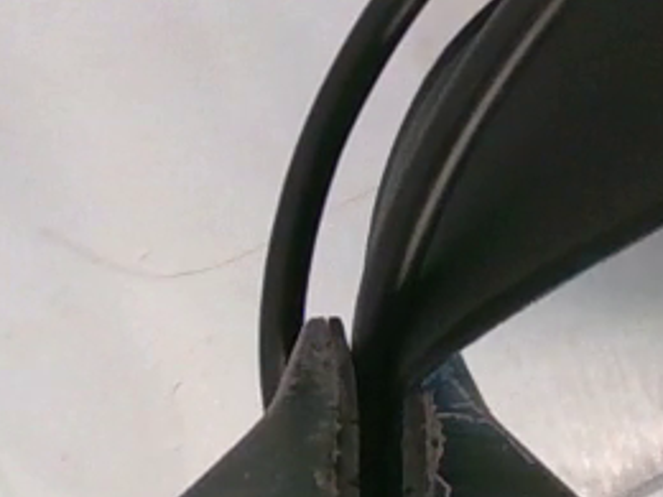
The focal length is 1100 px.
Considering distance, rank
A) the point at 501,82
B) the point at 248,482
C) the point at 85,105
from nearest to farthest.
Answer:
the point at 248,482, the point at 501,82, the point at 85,105

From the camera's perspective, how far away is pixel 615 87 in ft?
0.411

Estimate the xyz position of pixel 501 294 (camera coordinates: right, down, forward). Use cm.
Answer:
(1.8, 0.5, 11.6)

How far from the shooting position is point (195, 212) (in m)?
0.305

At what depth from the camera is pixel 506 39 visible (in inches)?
4.69

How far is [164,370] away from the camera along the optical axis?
12.52 inches

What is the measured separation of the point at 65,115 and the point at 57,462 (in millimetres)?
102

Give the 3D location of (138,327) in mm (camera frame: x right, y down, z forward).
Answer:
(-54, 22, 315)

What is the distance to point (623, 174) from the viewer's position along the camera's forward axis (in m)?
0.119

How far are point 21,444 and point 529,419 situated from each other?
0.147 metres

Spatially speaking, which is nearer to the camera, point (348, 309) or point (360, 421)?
point (360, 421)

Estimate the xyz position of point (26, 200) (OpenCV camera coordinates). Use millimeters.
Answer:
(-84, -14, 309)

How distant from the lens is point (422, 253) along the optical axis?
11.9 cm

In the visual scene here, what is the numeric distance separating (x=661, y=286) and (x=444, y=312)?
0.652ft

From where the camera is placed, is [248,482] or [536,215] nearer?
[248,482]

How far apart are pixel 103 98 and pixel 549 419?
0.502ft

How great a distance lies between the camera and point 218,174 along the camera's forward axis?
30.2 cm

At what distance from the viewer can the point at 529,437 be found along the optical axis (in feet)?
1.029

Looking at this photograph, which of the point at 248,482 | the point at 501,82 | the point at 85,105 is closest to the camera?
the point at 248,482

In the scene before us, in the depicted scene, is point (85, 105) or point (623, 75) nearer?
point (623, 75)

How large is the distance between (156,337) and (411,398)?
0.691 ft

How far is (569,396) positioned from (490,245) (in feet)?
0.664

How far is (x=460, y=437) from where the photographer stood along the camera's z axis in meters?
0.100
